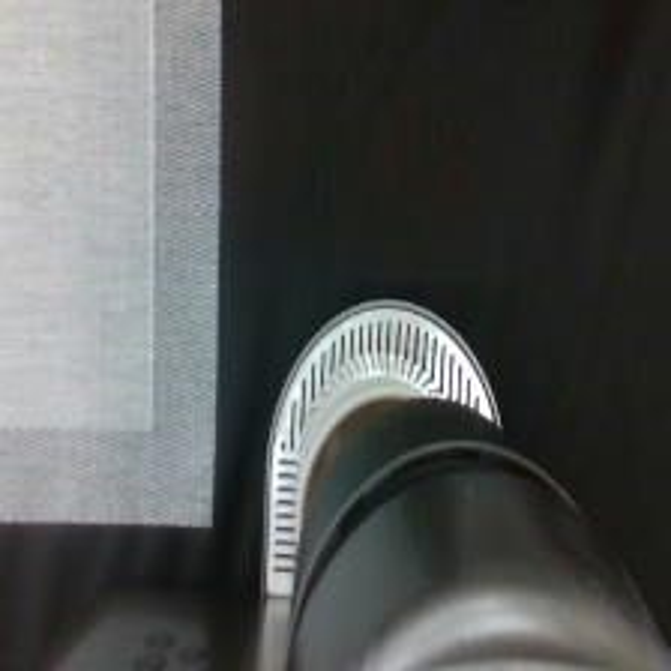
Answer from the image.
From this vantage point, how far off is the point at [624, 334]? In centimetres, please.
Looks like 48.1 cm.

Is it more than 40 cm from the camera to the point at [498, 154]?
Yes.

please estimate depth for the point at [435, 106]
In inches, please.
Roughly 18.6 in.

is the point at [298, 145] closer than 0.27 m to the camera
No.

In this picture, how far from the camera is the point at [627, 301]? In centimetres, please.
That's 48.0 cm.

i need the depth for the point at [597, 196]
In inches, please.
18.8 in, roughly.

